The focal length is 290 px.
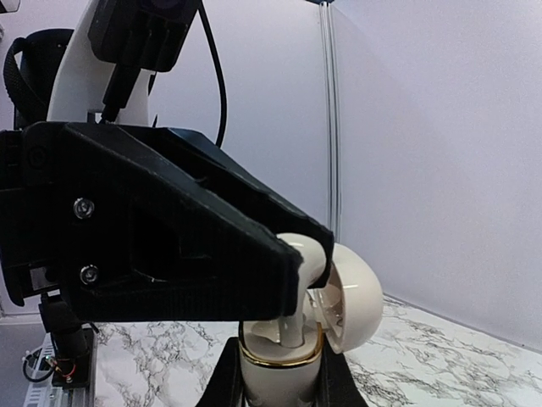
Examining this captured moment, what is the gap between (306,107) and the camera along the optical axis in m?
0.90

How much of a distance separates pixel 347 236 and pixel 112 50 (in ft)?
2.97

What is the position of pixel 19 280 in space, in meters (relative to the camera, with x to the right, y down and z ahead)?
(-0.088, 0.028, 0.076)

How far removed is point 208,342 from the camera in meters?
0.53

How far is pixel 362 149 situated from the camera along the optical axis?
836mm

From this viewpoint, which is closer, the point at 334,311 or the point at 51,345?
the point at 334,311

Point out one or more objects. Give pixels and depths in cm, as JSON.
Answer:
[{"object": "lid", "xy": [360, 305], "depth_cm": 6.7}, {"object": "charging case", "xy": [279, 360], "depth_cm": 6.1}]

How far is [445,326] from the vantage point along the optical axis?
51.6 centimetres

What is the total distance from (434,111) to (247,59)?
0.54 m

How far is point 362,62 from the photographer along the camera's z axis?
31.23 inches

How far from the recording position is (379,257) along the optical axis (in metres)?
0.79

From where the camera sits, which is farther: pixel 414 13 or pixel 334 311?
pixel 414 13

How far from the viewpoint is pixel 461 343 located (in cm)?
43.7

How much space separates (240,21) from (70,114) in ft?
2.76

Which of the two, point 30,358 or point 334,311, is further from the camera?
point 30,358

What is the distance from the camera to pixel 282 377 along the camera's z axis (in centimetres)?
6.0

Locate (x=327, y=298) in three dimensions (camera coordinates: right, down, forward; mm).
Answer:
(19, 29, 84)

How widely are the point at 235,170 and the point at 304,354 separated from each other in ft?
0.19
